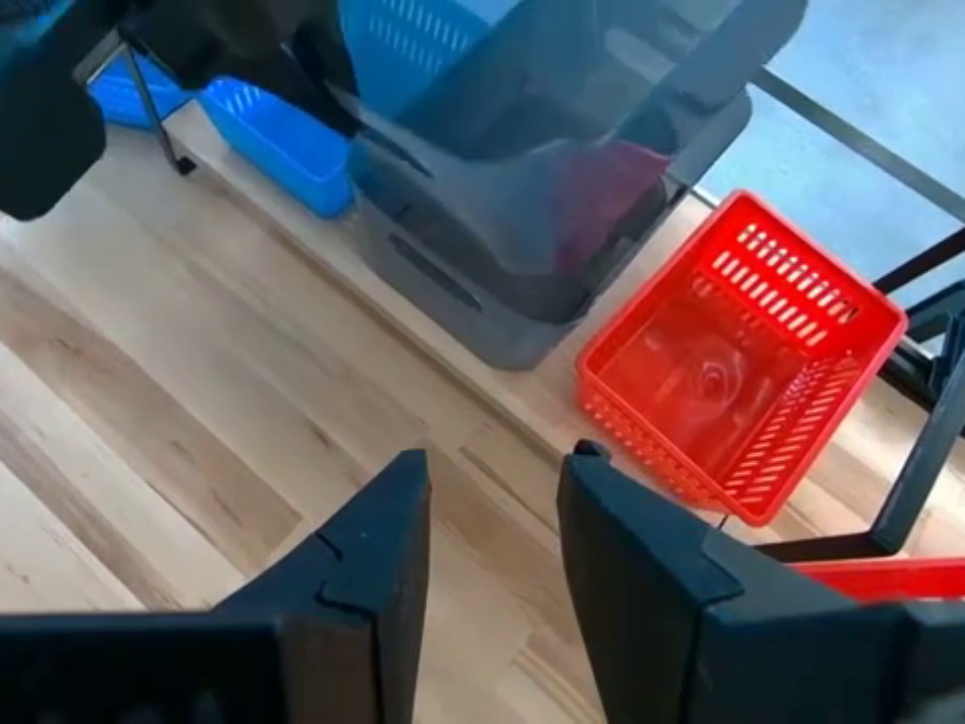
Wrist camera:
### For alignment with the blue basket located at (284, 159), how should the TCP move sideways and vertically in the tool frame? Reply in plain English.
Along its own axes, the gripper should go toward the blue basket located at (284, 159) by 0.092 m left and 0.036 m up.

### Quick one: fingertip distance to the red basket located at (730, 365)? Reply in plain English.
Distance from the claw tips to the red basket located at (730, 365) is estimated at 0.334 m.

### How far must the end effector move forward until its tips are level with the blue basket located at (284, 159)? Reply in plain English.
Along where the gripper points, the separation between its tips and the blue basket located at (284, 159) is 0.263 m.

